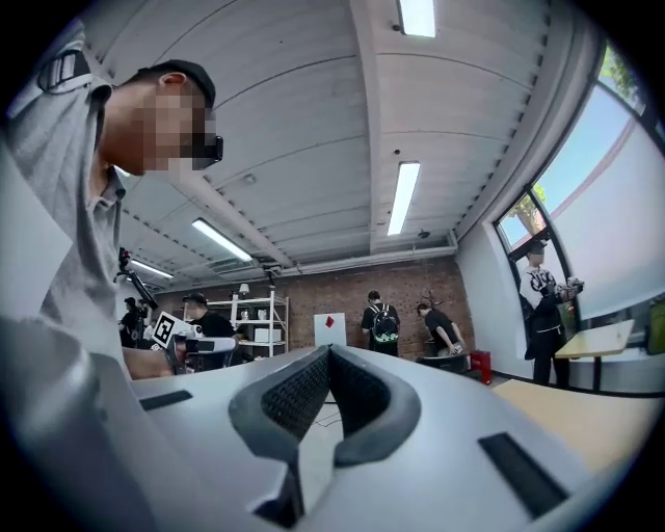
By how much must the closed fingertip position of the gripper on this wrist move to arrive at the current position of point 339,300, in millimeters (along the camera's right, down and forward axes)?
(166, 564, 2978)

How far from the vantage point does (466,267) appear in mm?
2203

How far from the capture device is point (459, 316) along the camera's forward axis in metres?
2.261

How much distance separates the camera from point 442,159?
1.561 meters

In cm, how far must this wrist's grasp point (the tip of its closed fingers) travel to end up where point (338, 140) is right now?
194.9

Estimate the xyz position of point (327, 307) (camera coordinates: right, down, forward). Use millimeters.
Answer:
(-68, 740, 3074)

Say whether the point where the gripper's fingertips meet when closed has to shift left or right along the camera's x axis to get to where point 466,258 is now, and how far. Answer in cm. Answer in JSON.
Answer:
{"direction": "right", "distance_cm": 230.0}

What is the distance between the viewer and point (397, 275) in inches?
115.11

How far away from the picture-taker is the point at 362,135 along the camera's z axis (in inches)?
53.64

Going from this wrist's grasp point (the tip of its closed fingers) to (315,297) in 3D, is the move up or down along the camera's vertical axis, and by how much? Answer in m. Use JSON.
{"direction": "down", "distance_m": 0.510}

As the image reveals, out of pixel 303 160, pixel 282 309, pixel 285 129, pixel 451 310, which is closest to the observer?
pixel 285 129

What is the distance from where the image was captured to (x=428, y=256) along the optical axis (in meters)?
2.686

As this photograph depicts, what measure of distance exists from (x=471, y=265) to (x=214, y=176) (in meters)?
4.110

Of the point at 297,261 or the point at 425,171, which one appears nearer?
the point at 425,171

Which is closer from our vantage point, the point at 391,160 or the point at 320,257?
the point at 391,160

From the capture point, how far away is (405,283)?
2835mm

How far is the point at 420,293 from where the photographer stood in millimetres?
2687

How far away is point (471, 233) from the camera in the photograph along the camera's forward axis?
6.715 feet

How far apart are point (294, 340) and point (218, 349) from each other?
116.84 inches

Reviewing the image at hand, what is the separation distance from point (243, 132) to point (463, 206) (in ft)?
11.157

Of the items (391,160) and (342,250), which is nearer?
(391,160)

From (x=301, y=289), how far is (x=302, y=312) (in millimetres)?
464

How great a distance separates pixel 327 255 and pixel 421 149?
249.6 cm

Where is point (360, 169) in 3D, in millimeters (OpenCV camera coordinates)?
(332, -1153, 1624)

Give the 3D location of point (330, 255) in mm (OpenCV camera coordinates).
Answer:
(-7, -316, 3375)

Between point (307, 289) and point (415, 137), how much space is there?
3001 mm

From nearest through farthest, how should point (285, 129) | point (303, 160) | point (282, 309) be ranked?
point (285, 129), point (303, 160), point (282, 309)
